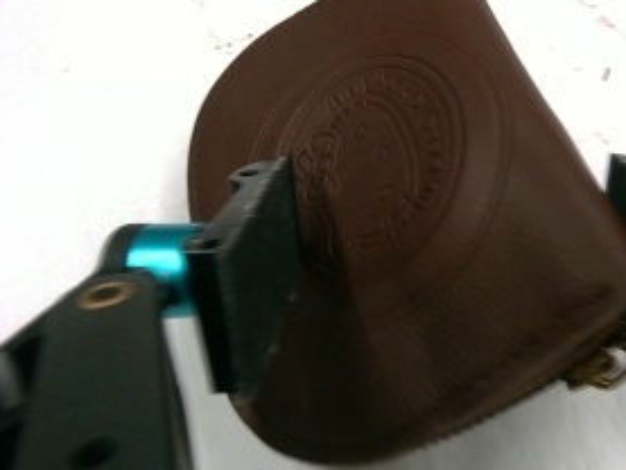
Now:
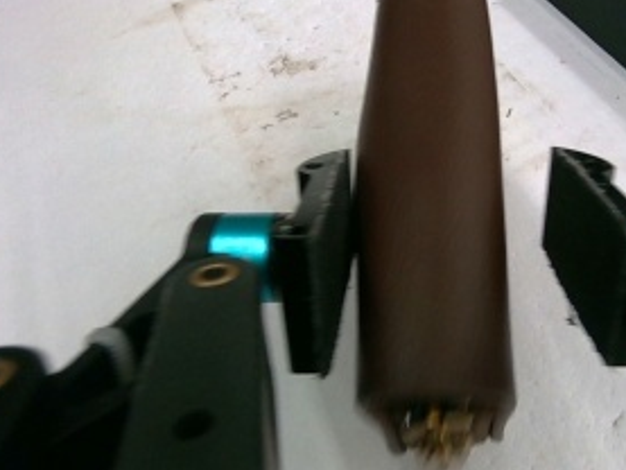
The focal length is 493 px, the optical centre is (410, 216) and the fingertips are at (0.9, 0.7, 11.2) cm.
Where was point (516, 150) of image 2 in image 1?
[615, 125]
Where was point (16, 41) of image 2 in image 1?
out of view
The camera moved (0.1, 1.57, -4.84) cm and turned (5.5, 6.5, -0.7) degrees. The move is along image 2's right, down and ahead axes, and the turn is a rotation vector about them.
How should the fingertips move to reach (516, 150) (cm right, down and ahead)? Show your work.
In image 1: (615, 125)
Lens distortion: small
Corrected for the turn = (615, 125) rotated by (-5.5, -6.5, 0.7) degrees = (551, 178)
Parallax in x = 551 - 516 = 35 px
Pixels from centre = 551 - 410 = 141 px
Depth = (focal length * move right - pixels from centre * move ahead) / parallax = (493 * 0.1 - 141 * (-4.84)) / 35 = (49.3 - (-682.44)) / 35 = 731.74 / 35 = 20.9 cm
Right of the camera = (x - centre x) * depth / focal length = (516 - 410) * 20.9 / 493 = 4.5 cm
Down from the camera = (y - centre y) * depth / focal length = (150 - 216) * 20.9 / 493 = -2.8 cm
Offset = (right, down, depth) - fingertips = (4.5, -2.8, 20.9) - (0.9, 0.7, 11.2) = (3.6, -3.5, 9.7) cm
Is that point where the fingertips would close? no
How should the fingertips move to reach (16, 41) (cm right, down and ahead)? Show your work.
In image 1: out of view, so can't triangulate
Depth by eye: about 23.0 cm
Right of the camera: about -18.6 cm
Down from the camera: about -8.2 cm
Offset = (right, down, depth) - fingertips = (-18.6, -8.2, 23.0) - (0.9, 0.7, 11.2) = (-19.5, -8.9, 11.8) cm
Is that point where the fingertips would close? no
